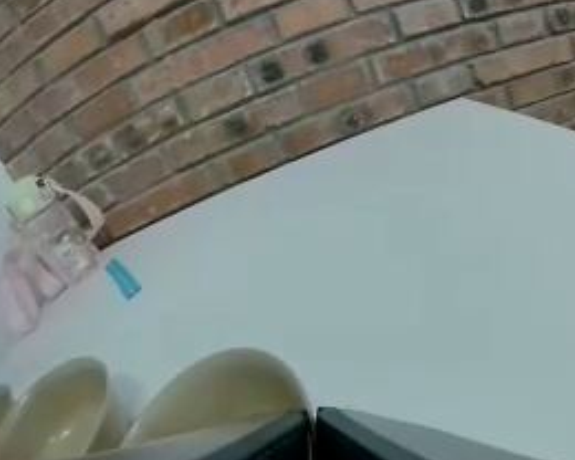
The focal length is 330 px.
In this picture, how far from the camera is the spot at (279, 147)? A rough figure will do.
It's roughly 22 in from the lens.

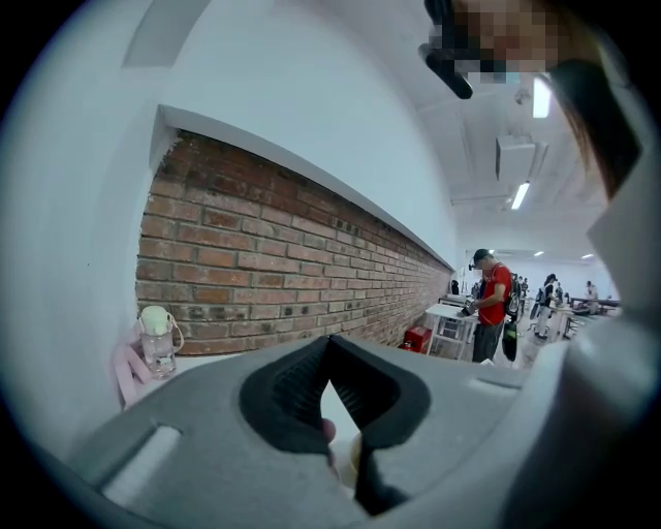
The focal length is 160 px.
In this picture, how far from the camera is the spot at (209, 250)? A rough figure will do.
It's roughly 16 in from the lens.

